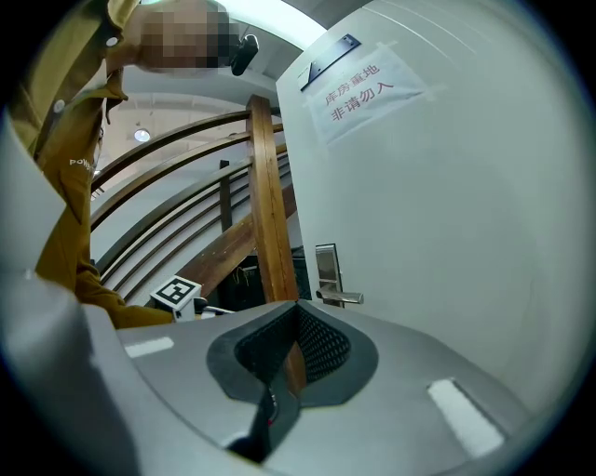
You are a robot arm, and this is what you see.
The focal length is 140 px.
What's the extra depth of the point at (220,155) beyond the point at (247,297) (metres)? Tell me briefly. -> 0.774 m more distance.
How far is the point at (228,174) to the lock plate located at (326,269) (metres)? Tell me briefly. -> That's roughly 0.720 m.
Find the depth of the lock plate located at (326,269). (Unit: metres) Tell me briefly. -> Depth: 0.402 m.
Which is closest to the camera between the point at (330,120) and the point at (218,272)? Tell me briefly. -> Looks like the point at (330,120).
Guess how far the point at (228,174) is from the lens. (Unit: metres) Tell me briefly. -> 0.708 m from the camera.
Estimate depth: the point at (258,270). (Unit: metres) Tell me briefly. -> Roughly 1.234 m.
